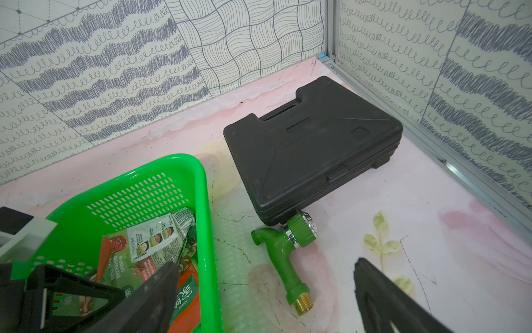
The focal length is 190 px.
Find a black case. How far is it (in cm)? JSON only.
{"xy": [311, 150], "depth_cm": 26.4}
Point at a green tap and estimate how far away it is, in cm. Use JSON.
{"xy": [287, 259], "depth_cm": 23.0}
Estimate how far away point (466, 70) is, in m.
0.268
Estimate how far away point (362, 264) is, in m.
0.089
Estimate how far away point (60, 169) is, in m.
0.545
